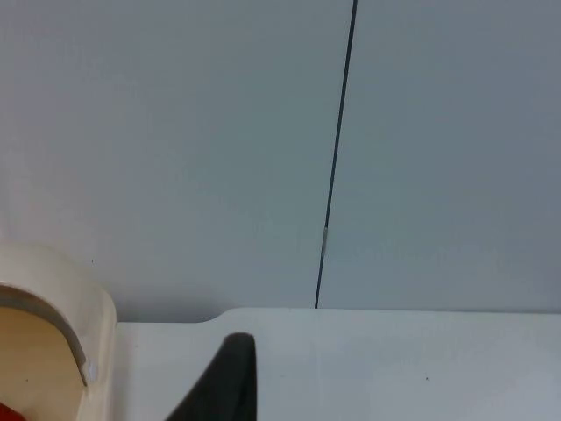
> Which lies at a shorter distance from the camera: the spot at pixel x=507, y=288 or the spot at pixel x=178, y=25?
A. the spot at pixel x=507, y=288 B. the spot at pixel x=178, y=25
B. the spot at pixel x=178, y=25
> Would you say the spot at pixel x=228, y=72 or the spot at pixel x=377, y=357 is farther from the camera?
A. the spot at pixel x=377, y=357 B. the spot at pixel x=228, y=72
A. the spot at pixel x=377, y=357
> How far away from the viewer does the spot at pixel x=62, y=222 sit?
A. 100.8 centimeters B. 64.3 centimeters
B. 64.3 centimeters
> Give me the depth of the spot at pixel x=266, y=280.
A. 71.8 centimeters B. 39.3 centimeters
A. 71.8 centimeters
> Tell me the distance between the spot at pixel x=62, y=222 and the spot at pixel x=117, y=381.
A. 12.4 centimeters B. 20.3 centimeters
B. 20.3 centimeters
